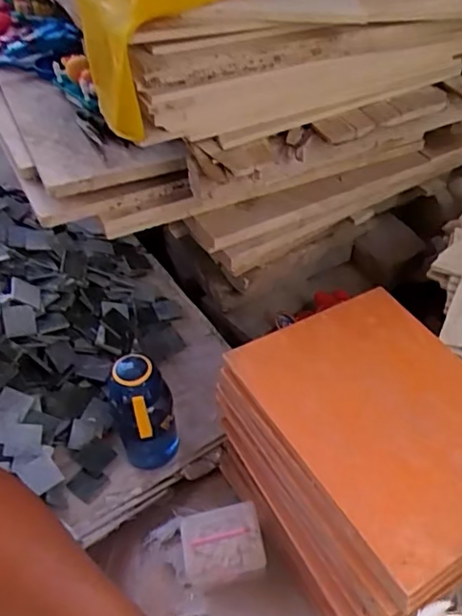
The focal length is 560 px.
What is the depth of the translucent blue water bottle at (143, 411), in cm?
86.2
